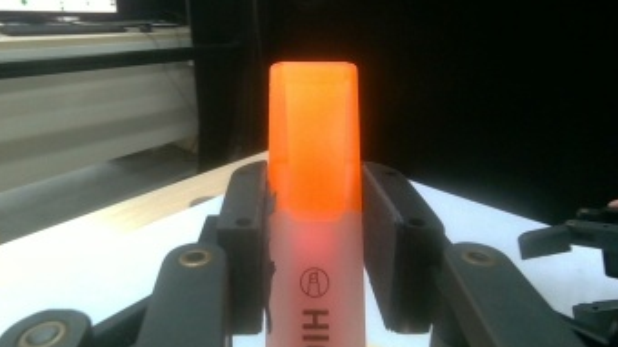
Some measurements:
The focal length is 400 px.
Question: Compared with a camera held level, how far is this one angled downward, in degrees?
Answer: 27

